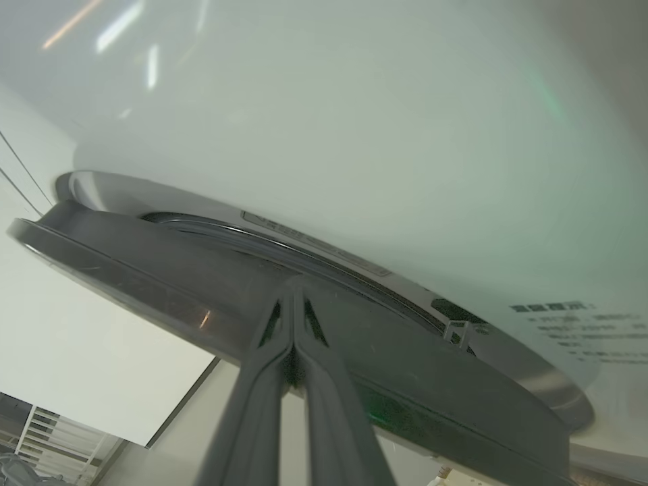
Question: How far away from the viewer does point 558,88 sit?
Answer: Approximately 56 millimetres.

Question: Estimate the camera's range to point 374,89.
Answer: Approximately 66 millimetres.

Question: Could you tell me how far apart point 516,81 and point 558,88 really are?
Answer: Approximately 6 millimetres.

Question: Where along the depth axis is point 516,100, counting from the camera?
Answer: Approximately 59 millimetres.

